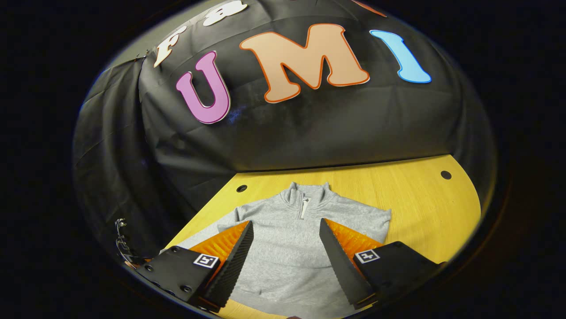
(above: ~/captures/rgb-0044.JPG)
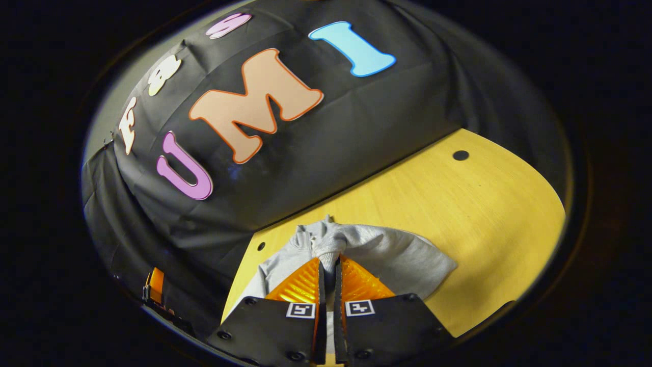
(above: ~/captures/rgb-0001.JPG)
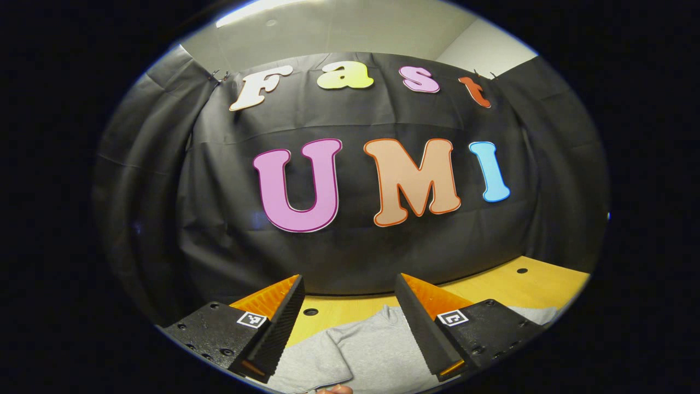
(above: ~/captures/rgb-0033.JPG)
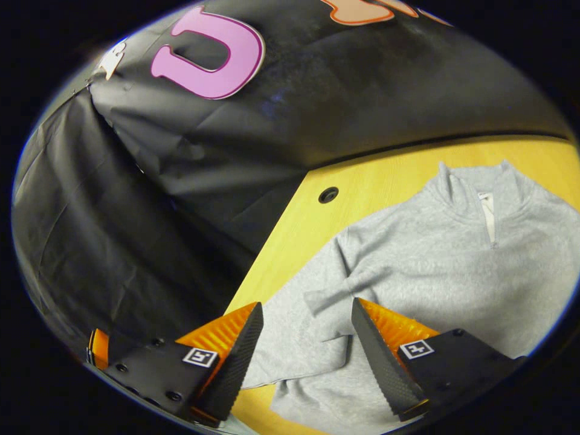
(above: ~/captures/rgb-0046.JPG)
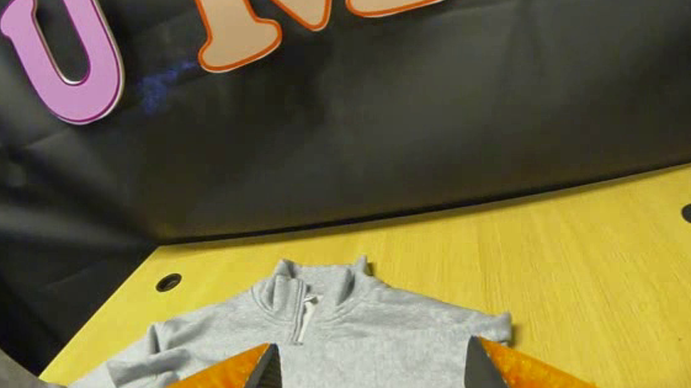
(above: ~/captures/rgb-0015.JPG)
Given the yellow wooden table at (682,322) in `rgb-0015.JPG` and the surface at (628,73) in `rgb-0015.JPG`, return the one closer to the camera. the yellow wooden table at (682,322) in `rgb-0015.JPG`
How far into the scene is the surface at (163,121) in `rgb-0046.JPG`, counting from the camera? about 39.1 cm
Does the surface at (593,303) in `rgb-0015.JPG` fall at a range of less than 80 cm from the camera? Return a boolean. true
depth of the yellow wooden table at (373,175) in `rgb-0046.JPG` about 37.8 cm
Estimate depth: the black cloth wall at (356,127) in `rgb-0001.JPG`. about 48.3 cm
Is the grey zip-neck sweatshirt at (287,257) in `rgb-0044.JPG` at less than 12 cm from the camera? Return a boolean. false
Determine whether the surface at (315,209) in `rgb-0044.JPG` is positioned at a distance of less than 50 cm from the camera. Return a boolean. true
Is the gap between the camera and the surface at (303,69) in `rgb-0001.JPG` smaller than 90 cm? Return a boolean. true
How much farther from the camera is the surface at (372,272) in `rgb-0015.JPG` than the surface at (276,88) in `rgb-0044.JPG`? 11.8 cm
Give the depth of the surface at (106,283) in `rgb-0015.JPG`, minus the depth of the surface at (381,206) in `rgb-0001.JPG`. 29.8 cm
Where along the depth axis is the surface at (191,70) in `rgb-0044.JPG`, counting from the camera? about 36.7 cm
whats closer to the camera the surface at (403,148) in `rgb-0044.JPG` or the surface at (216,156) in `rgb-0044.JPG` the surface at (403,148) in `rgb-0044.JPG`
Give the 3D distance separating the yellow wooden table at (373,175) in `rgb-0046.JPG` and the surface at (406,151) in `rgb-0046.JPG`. about 10.7 cm
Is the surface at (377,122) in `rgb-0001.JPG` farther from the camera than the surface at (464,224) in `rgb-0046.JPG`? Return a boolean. true
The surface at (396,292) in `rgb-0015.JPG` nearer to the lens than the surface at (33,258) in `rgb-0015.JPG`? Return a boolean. true
